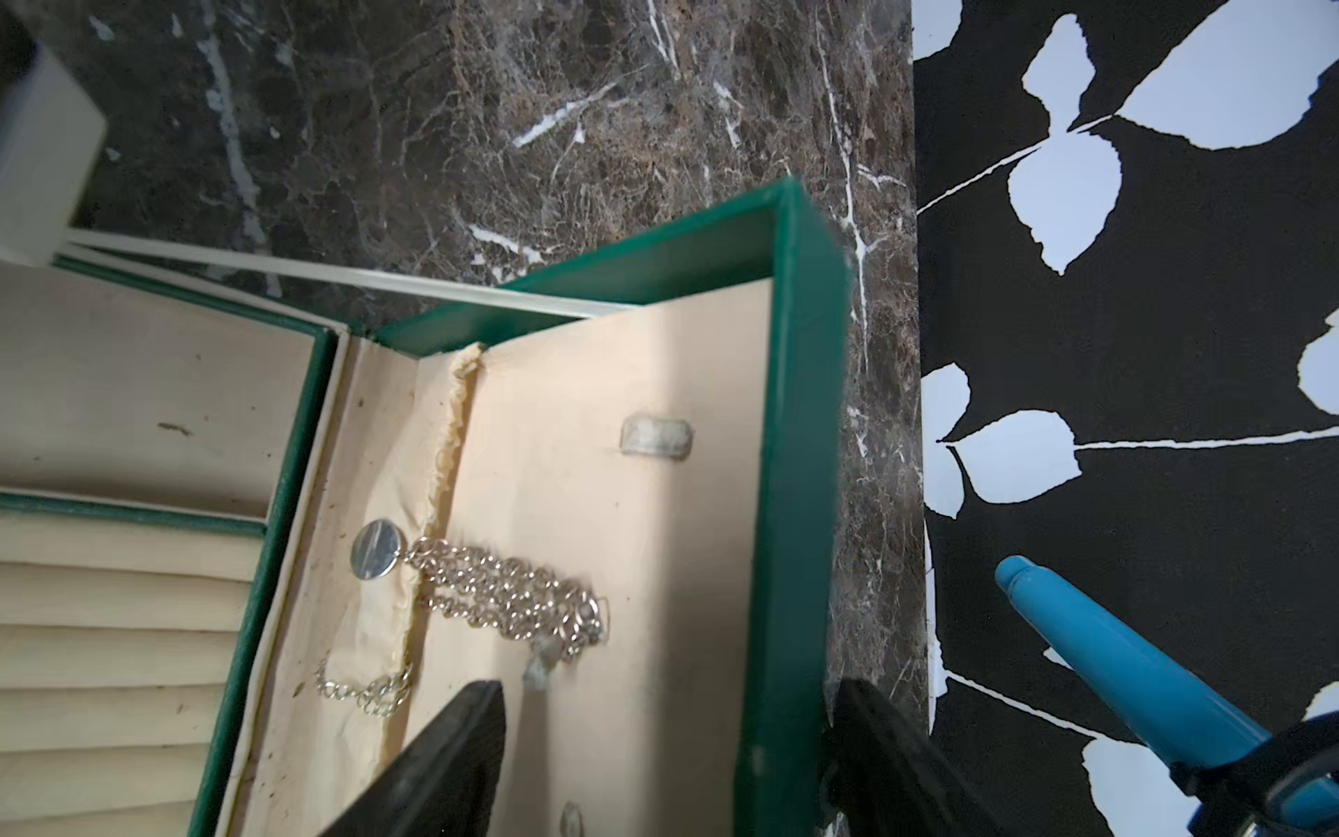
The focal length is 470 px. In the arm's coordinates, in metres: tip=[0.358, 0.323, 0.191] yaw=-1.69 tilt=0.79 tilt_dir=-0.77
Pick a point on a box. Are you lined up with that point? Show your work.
Box: pixel (555, 478)
Going straight down, the gripper lands at: (666, 698)
Gap right in the image: about -0.014 m
Gap up in the image: about 0.043 m
Image right, in the arm's axes = (cos(yaw), sin(yaw)) = (cos(-1.69), sin(-1.69)) = (-0.119, -0.993)
Image up, in the arm's axes = (-sin(yaw), cos(yaw)) = (0.993, -0.119)
Move = gap right * image right + gap up * image up = -0.014 * (-0.119, -0.993) + 0.043 * (0.993, -0.119) = (0.044, 0.009) m
Goal = tip + move = (0.358, 0.323) + (0.044, 0.009) = (0.402, 0.332) m
Length of the move = sqrt(0.044^2 + 0.009^2) = 0.045 m
Lined up (within 0.02 m)? 0.045 >= 0.02, so no
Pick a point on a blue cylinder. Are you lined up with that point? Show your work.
Blue cylinder: pixel (1183, 719)
Going straight down, the gripper lands at: (666, 698)
Gap right in the image: about 0.212 m
Gap up in the image: about -0.038 m
Image right, in the arm's axes = (cos(yaw), sin(yaw)) = (cos(-1.69), sin(-1.69)) = (-0.119, -0.993)
Image up, in the arm's axes = (-sin(yaw), cos(yaw)) = (0.993, -0.119)
Move = gap right * image right + gap up * image up = 0.212 * (-0.119, -0.993) + (-0.038) * (0.993, -0.119) = (-0.063, -0.206) m
Goal = tip + move = (0.358, 0.323) + (-0.063, -0.206) = (0.295, 0.117) m
Length of the move = sqrt((-0.063)^2 + (-0.206)^2) = 0.215 m
Lined up (within 0.02 m)? 0.215 >= 0.02, so no
